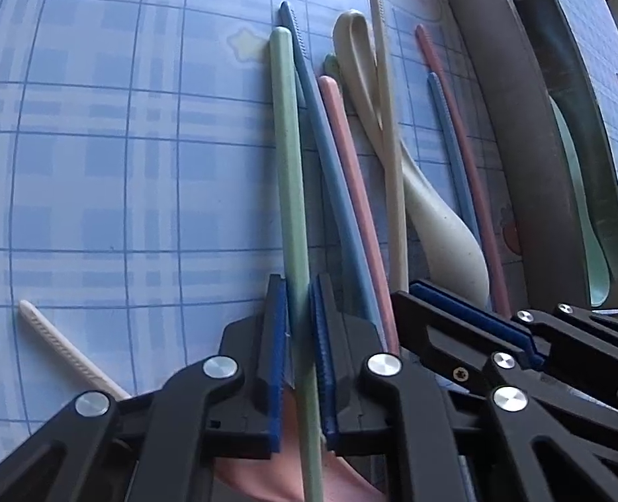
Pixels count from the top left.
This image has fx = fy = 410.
Query: distance the spot at column 71, row 221 and the spot at column 302, row 467
Use inches.
Result: Taking depth into account, the spot at column 71, row 221 and the spot at column 302, row 467 are 4.1 in apart.
Query: Tell me the distance between the spot at column 337, row 24 and the spot at column 469, row 440. Use inches.
Result: A string stretched from the spot at column 337, row 24 to the spot at column 469, row 440 would measure 5.7 in.
Query: If you stretched a string from the spot at column 276, row 367 straight to the spot at column 180, row 18, how long would it be? Use inches.
Result: Between the spot at column 276, row 367 and the spot at column 180, row 18, the distance is 4.6 in.
Query: camera to the spot at column 469, row 440 distance pls
Use inches.
Result: From where the picture was taken, the spot at column 469, row 440 is about 2.8 in away.
Query: How far does the spot at column 149, row 21 lie from the point of view of this shot? Use inches.
Result: Seen from the camera, the spot at column 149, row 21 lies at a depth of 4.5 in.
